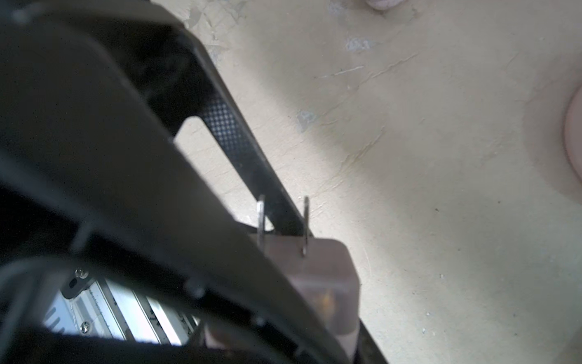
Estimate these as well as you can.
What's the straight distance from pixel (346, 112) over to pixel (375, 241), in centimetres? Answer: 9.5 cm or so.
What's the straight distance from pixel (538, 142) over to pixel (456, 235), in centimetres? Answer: 7.7 cm or so.
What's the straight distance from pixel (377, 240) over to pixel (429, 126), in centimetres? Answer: 8.7 cm or so.
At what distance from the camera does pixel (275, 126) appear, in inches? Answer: The depth is 9.3 in.
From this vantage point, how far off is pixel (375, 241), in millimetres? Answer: Roughly 209 mm.
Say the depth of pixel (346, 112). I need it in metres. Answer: Close to 0.223 m.
